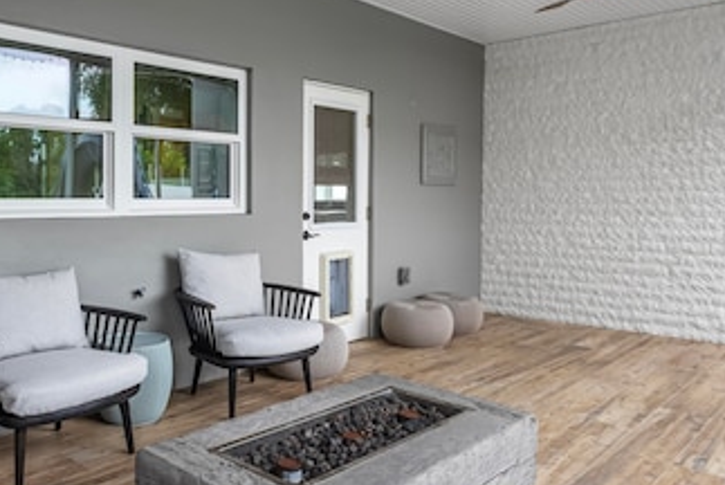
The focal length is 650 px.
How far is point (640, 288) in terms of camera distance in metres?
6.08

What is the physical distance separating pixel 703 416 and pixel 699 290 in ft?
7.29

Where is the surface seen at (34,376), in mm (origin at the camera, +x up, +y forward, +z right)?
(-528, 2484, -1308)

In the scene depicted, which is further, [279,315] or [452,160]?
[452,160]

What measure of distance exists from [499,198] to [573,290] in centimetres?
112

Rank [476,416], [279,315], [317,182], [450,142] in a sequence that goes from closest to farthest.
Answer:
1. [476,416]
2. [279,315]
3. [317,182]
4. [450,142]

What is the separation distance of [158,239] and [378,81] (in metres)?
2.44

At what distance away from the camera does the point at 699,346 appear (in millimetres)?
5650

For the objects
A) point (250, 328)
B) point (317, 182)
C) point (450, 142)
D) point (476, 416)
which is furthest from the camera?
point (450, 142)

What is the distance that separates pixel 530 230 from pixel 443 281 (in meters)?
1.04

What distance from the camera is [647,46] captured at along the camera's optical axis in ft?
19.3

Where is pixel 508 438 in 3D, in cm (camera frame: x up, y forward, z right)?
(-71, 254, 52)

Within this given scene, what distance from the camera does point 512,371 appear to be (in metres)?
4.64

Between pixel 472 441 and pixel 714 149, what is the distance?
4.35m

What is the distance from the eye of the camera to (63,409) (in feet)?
8.33

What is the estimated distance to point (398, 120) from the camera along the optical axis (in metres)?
5.59

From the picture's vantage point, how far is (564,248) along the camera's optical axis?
21.1 ft

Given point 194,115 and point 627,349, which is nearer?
point 194,115

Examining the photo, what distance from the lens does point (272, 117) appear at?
14.4 ft

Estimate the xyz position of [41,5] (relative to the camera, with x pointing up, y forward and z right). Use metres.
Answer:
(1.20, 3.05, -1.63)

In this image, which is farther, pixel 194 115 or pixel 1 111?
pixel 194 115

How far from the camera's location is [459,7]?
17.9ft

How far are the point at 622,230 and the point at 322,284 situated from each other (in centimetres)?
286
